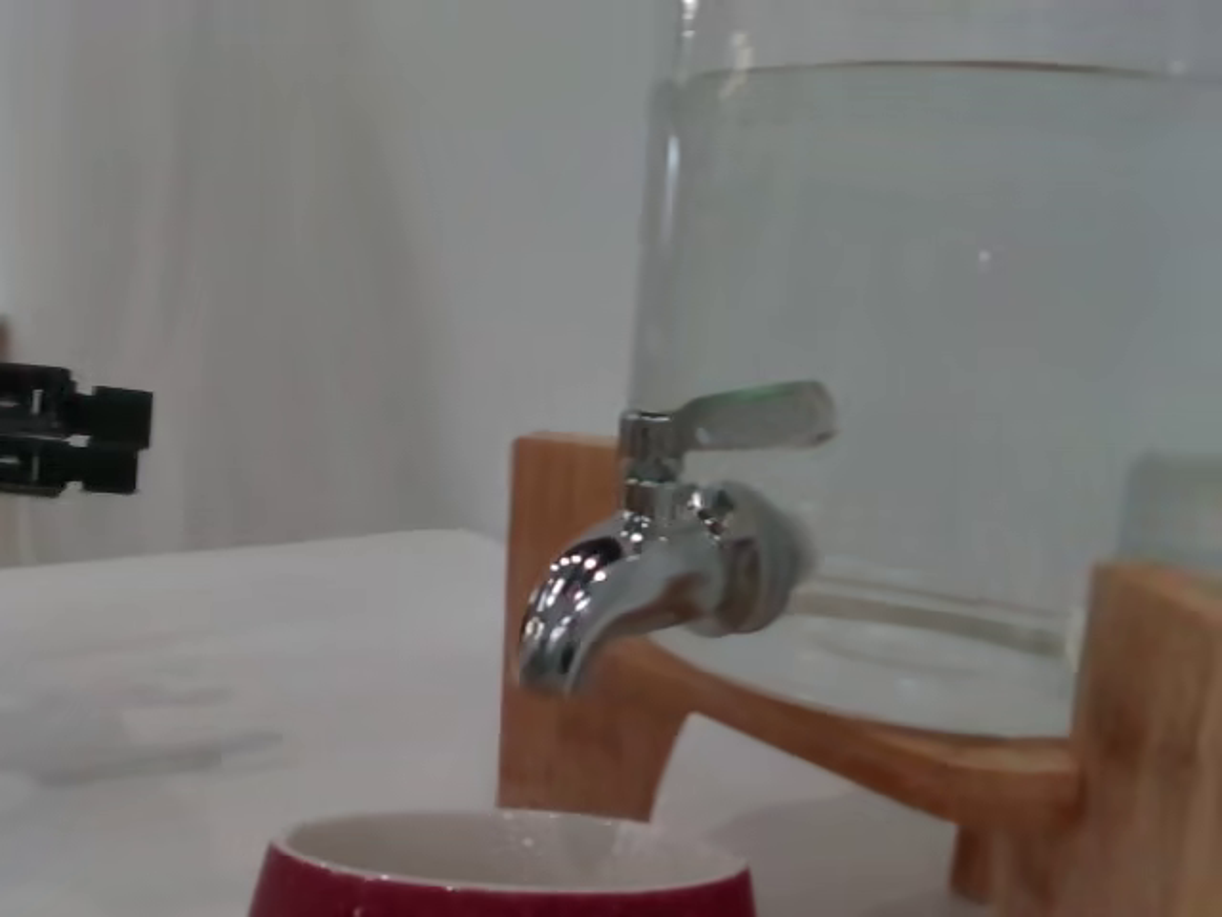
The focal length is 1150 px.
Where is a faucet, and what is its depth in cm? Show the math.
Position in the image: (707, 558)
Endpoints: (622, 509), (789, 593)
Size in pixels = sqrt((789 - 622)**2 + (593 - 509)**2) = 187 px
True size ~ 4.1 cm
Depth = focal length * true size / size in pixels = 1150 * 4.1 / 187 = 25.2 cm
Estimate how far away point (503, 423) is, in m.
0.78
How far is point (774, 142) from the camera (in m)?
0.24
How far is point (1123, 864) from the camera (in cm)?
21.6
